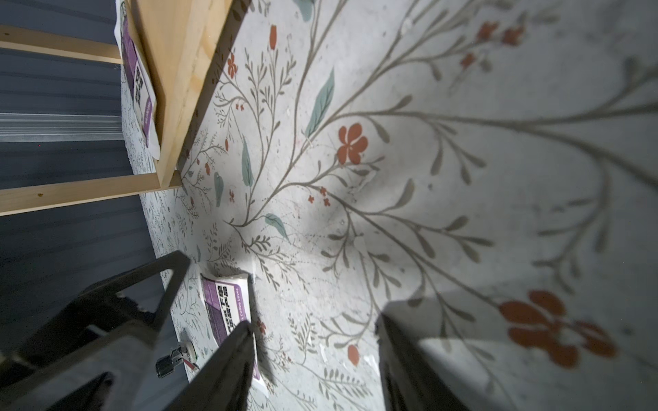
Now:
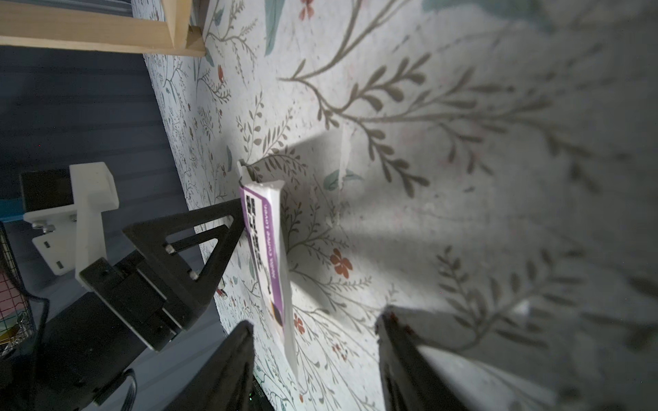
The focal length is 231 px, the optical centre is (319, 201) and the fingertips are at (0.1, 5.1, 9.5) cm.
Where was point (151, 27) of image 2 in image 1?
[146, 178]
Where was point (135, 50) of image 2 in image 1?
[134, 193]
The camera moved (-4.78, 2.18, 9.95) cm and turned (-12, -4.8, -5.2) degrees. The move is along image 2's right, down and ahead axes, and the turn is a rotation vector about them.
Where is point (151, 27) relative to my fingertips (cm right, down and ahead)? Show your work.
Same point in image 1: (146, 178)
Lens distortion: small, but non-square pixels can throw off triangulation
Depth: about 17.4 cm
Right of the camera: about -12.6 cm
Down from the camera: about -12.3 cm
Offset = (right, down, depth) - fingertips = (-12.6, -12.3, 17.4) - (0.1, 5.1, 9.5) = (-12.7, -17.4, 7.9) cm
Would closing now pinch that exact spot? no
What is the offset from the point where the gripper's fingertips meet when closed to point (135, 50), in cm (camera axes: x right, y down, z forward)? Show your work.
Same point in image 1: (134, 193)
Lens distortion: small, but non-square pixels can throw off triangulation
Depth: about 17.2 cm
Right of the camera: about -13.7 cm
Down from the camera: about -10.5 cm
Offset = (right, down, depth) - fingertips = (-13.7, -10.5, 17.2) - (0.1, 5.1, 9.5) = (-13.8, -15.6, 7.7) cm
Would closing now pinch that exact spot? no
